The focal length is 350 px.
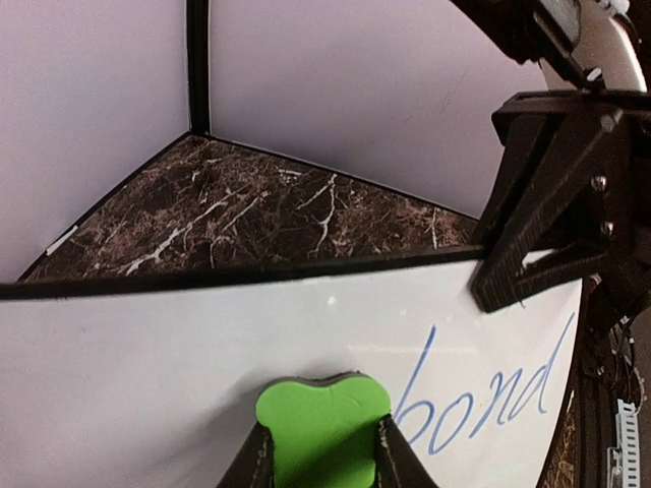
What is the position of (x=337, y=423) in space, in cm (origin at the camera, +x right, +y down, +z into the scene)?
(0.5, 4.6, 8.3)

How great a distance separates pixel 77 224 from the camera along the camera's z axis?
1.446ft

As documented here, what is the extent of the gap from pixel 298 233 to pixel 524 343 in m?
0.362

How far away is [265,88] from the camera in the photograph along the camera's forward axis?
23.25 inches

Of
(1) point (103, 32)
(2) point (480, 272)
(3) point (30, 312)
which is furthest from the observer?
(1) point (103, 32)

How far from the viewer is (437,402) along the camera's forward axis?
0.115 m

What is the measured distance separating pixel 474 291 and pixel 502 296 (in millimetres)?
11

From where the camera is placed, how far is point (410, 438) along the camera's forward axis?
4.50 inches

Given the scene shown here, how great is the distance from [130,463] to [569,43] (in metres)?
0.202

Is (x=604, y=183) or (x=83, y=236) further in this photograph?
(x=83, y=236)

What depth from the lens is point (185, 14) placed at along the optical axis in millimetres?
503

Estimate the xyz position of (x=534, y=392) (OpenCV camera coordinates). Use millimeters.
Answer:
(99, 67, 128)

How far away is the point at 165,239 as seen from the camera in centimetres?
42.6

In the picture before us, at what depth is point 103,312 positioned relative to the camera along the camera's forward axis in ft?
0.280

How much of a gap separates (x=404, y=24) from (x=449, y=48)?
76mm

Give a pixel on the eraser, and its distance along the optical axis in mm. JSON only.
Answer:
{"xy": [317, 402], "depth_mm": 84}

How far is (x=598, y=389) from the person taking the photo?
1.060 ft

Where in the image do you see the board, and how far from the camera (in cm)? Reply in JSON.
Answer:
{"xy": [142, 376], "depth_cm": 8.9}

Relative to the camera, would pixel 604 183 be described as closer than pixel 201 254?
Yes
